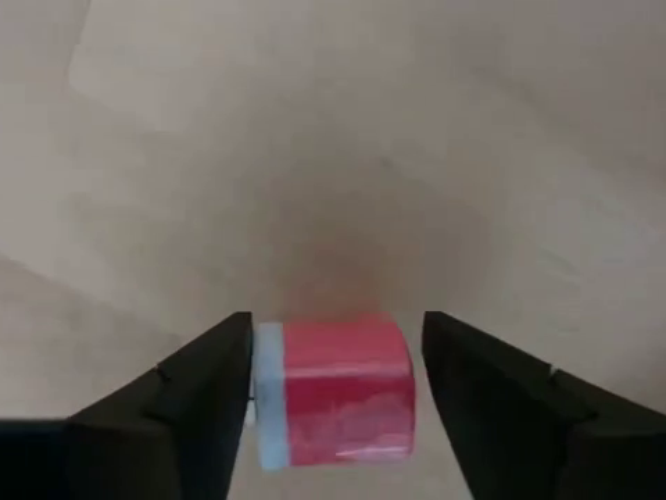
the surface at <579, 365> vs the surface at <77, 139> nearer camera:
The surface at <77, 139>.
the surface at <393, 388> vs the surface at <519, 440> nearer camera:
The surface at <519, 440>.
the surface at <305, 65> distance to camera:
10.6 centimeters.
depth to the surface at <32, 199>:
10.6 centimeters.
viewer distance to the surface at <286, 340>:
10.1 centimeters.
